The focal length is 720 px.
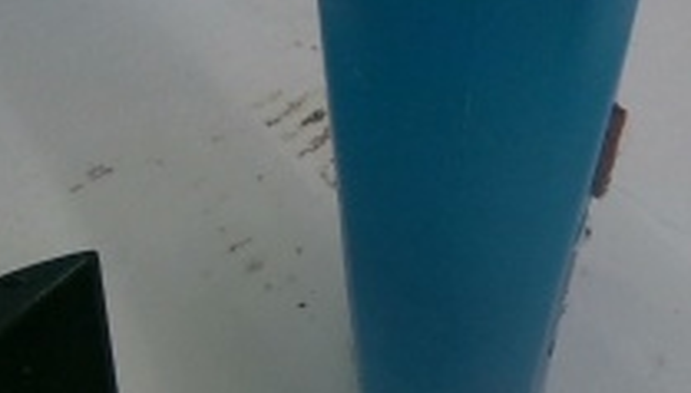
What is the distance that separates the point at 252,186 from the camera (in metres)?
0.256

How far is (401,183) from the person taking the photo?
101mm

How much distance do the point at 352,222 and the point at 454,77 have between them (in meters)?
0.037

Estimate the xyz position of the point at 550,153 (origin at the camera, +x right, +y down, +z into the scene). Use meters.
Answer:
(0.028, -0.006, 0.095)

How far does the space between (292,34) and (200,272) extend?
0.429 feet

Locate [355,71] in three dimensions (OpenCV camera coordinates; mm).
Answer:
(1, -16, 92)

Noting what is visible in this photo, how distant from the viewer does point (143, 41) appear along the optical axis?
0.320 m

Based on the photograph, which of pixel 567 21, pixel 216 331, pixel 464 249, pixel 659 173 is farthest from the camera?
pixel 659 173

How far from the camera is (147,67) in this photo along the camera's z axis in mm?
307

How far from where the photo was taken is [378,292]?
0.402ft

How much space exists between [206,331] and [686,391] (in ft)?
0.456

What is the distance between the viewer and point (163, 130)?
279mm

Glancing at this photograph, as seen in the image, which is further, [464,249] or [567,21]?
[464,249]

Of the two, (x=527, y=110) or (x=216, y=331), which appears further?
(x=216, y=331)

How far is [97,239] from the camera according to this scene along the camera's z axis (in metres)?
0.243

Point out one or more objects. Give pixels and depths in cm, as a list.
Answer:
- bottle [474, 170]: 9.6 cm

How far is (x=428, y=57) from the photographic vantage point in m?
0.085

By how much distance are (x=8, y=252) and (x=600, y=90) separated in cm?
20.9
